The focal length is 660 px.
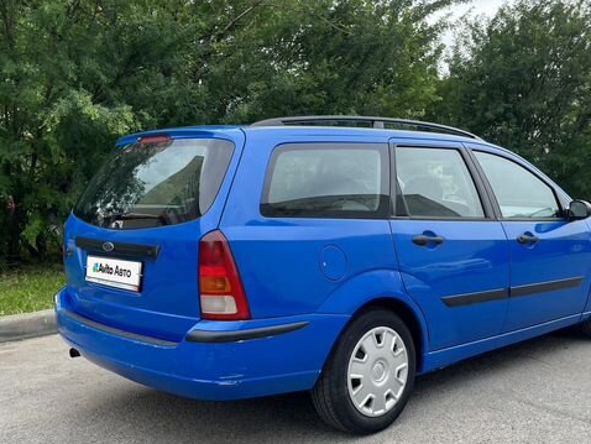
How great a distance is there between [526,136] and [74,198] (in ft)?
42.5

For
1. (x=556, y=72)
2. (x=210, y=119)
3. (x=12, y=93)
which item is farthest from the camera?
(x=556, y=72)

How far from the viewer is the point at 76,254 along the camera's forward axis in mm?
3861

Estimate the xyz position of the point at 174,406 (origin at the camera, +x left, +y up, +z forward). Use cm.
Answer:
(74, -114, 408)

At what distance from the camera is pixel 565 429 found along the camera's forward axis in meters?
3.51

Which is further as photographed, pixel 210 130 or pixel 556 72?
pixel 556 72

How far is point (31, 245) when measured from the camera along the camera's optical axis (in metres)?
8.34

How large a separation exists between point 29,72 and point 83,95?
68 cm

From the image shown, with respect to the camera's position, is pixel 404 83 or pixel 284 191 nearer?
pixel 284 191

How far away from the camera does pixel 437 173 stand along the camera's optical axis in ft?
13.5

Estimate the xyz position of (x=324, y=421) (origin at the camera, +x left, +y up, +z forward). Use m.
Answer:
(-0.16, -1.08, 3.54)

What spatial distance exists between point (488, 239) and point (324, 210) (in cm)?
132

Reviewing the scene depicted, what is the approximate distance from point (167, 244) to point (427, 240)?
149cm

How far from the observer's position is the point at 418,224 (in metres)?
3.79

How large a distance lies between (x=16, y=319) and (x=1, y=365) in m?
0.84

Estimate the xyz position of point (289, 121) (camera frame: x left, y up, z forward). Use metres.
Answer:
(0.03, 0.58, 3.88)

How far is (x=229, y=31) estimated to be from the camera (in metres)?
10.2

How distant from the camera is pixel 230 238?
10.0 feet

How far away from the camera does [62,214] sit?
776 cm

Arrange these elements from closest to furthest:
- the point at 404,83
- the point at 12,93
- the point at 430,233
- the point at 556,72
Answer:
1. the point at 430,233
2. the point at 12,93
3. the point at 404,83
4. the point at 556,72

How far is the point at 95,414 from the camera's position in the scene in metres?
3.98

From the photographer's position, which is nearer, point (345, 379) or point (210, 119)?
point (345, 379)

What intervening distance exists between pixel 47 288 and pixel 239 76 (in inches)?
152
